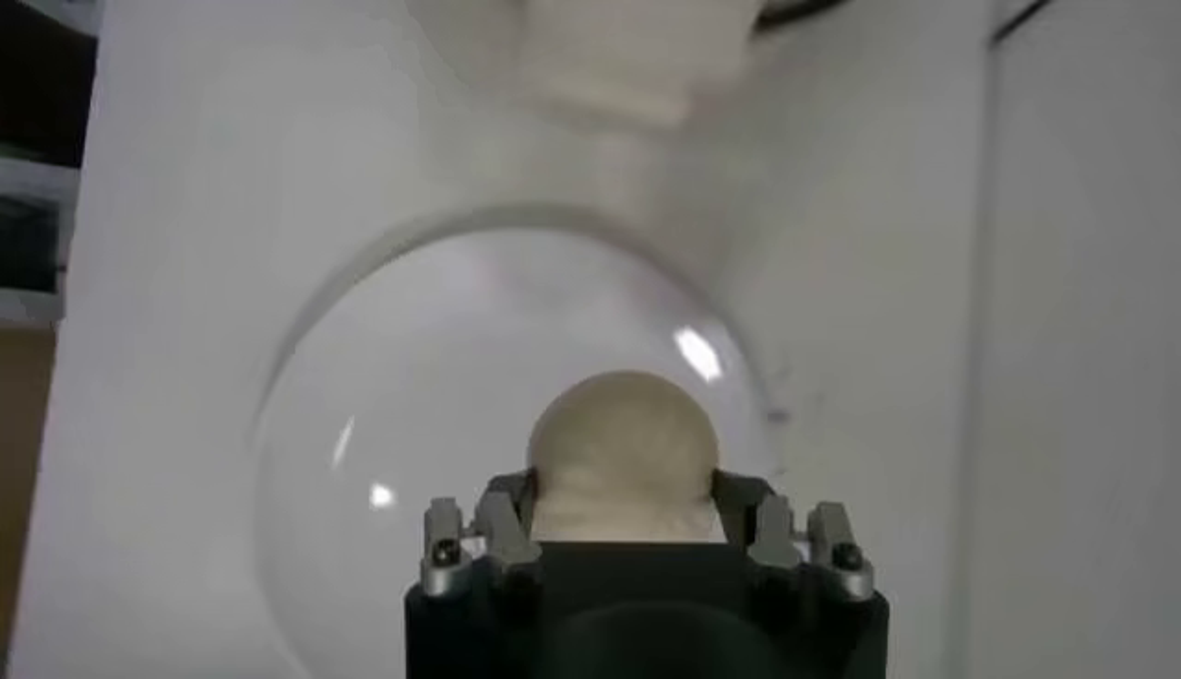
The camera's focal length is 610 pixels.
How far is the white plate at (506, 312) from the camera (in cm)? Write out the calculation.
Physical span ≈ 32.2 cm
Edges: (254, 544), (701, 302)
Apparent span = sqrt((701 - 254)^2 + (544 - 302)^2) = 508 px
Distance from the camera = focal length * physical span / apparent span = 610 * 32.2 / 508 = 38.7 cm
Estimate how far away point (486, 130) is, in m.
0.395
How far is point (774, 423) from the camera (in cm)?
43.0
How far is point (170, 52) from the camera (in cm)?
36.4
